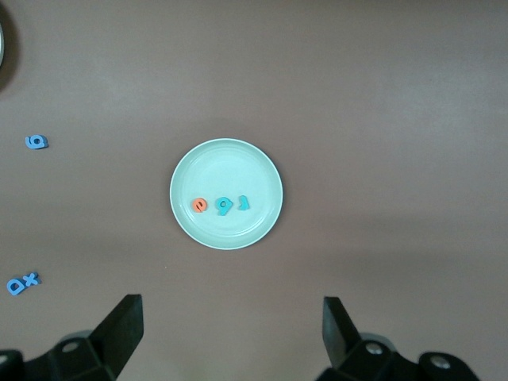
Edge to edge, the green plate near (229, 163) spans 19.9 cm.
